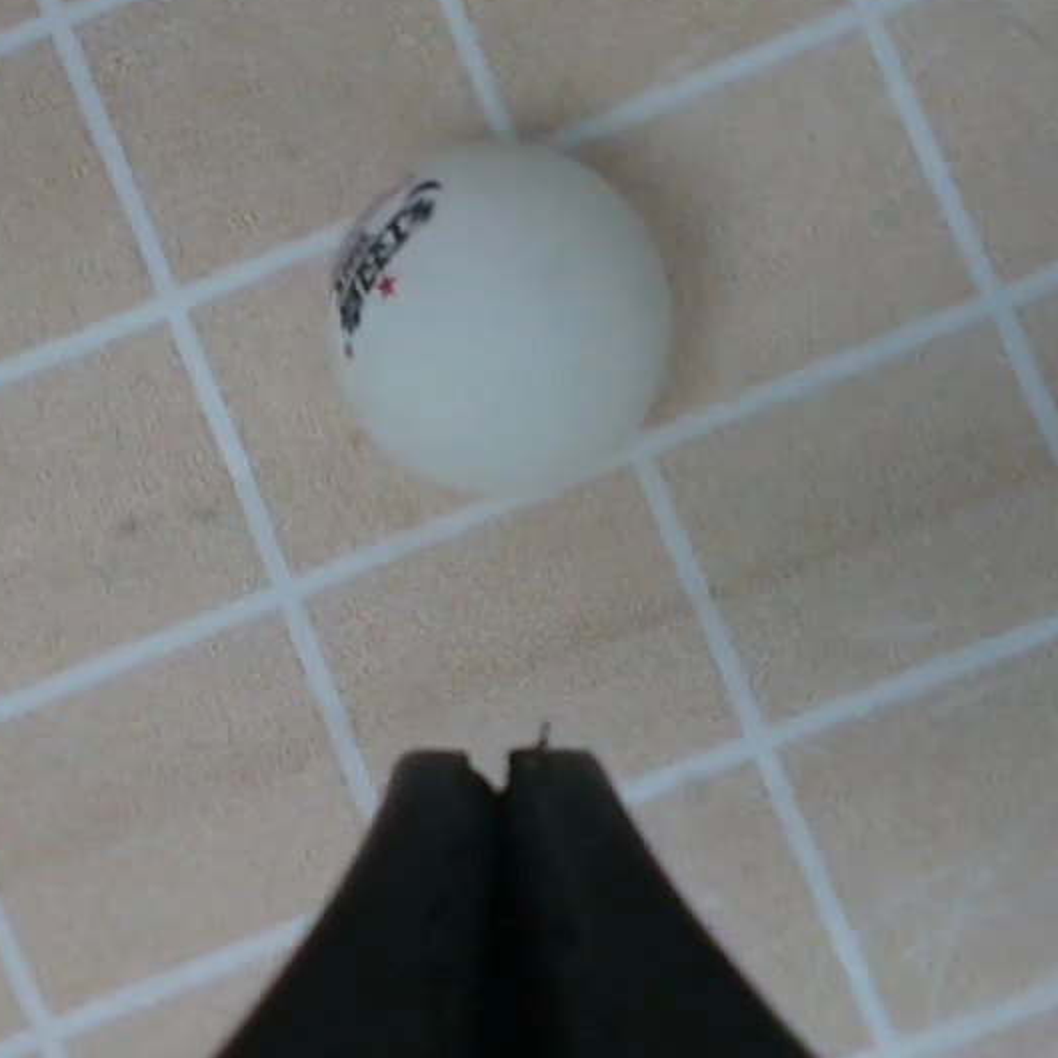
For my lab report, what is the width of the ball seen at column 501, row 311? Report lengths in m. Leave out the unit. 0.037
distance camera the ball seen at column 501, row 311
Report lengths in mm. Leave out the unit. 189
